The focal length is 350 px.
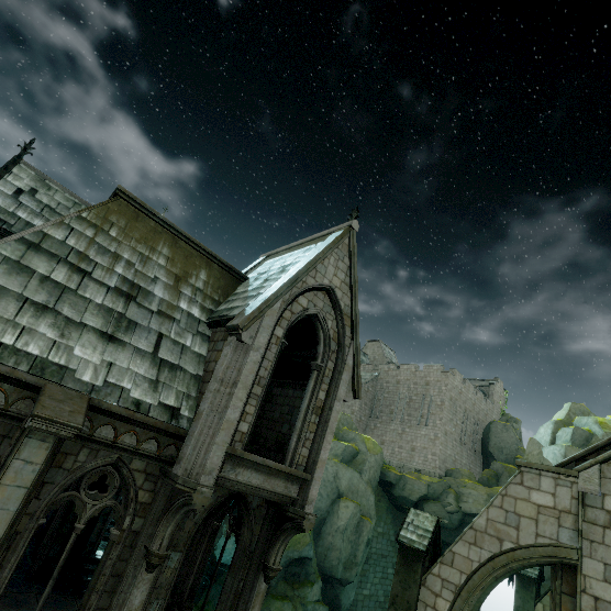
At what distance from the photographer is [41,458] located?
6555 millimetres

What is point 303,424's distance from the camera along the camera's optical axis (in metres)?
10.7

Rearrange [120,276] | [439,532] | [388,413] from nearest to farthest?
[120,276]
[439,532]
[388,413]

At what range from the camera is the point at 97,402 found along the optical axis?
7438 millimetres

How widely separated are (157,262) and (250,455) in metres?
6.48

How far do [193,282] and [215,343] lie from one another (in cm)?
244

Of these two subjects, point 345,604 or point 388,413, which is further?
point 388,413

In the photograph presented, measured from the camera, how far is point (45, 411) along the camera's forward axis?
6.34 meters

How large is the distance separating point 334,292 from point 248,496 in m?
6.96

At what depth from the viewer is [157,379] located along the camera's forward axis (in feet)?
29.4

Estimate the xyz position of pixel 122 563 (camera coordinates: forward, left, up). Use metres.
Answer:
(7.78, 4.31, -6.07)

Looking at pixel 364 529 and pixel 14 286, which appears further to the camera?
pixel 364 529

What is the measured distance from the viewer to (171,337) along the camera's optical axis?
9960 millimetres

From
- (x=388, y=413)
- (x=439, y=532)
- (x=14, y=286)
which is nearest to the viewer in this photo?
(x=14, y=286)

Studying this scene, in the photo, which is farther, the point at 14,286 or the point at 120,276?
the point at 120,276

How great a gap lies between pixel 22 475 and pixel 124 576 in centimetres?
353

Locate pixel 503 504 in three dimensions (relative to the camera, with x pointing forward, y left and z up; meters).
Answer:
(11.02, -6.20, -6.30)

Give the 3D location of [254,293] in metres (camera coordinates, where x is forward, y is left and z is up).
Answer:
(11.12, 1.65, 0.34)

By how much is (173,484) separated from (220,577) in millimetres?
23249

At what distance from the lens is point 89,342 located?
8085mm

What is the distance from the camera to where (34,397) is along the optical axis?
6.79 m

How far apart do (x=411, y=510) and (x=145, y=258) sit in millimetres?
12815

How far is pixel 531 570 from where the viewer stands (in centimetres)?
1849
